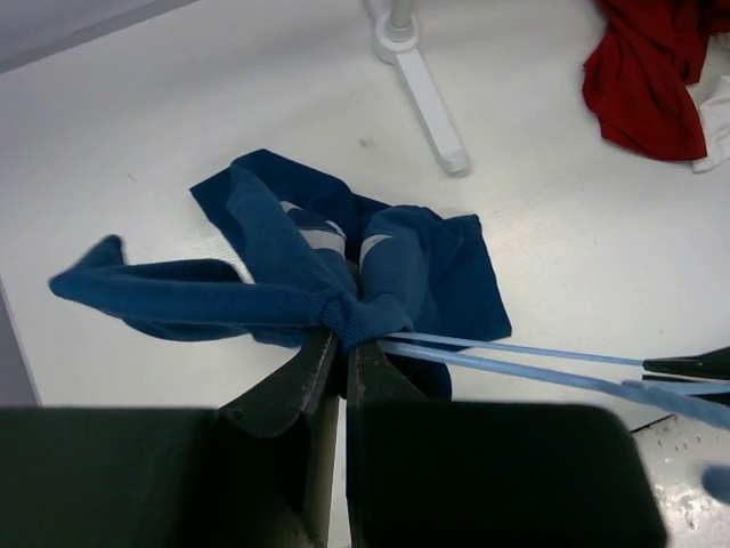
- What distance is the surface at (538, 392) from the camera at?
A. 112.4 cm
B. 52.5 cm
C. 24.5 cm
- B.
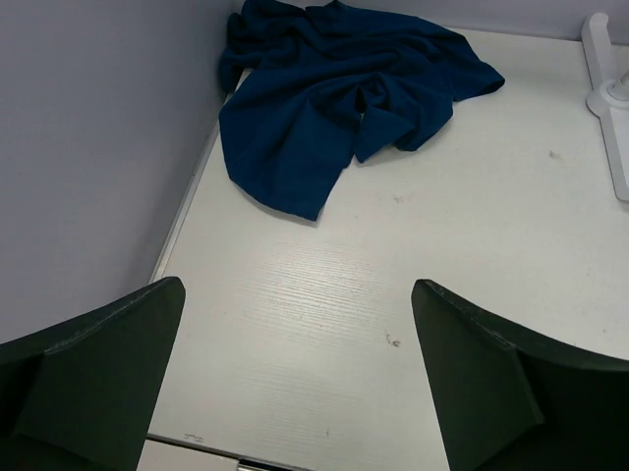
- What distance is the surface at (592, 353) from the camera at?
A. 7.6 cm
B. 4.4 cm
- A.
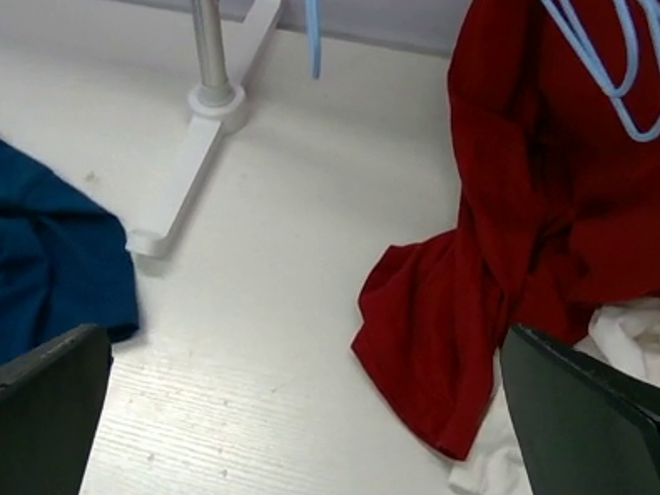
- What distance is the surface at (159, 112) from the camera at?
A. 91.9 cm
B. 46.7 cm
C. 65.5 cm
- C.
